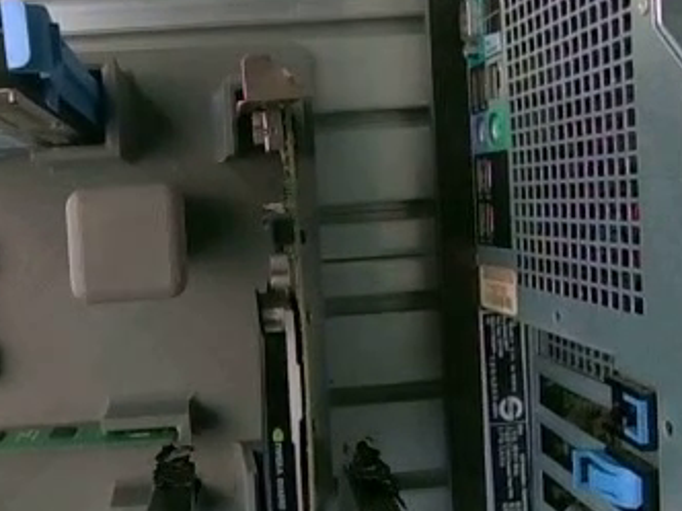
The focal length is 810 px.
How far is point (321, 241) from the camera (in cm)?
35.0
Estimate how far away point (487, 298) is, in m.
0.326
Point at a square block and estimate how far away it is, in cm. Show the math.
Location: (126, 230)
Edge pixels: (68, 247), (183, 239)
Apparent span = √((183 - 68)² + (247 - 239)²) = 115 px
Physical span ≈ 2.9 cm
Depth = focal length · physical span / apparent span = 810 · 2.9 / 115 = 20.4 cm
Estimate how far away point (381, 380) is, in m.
0.352
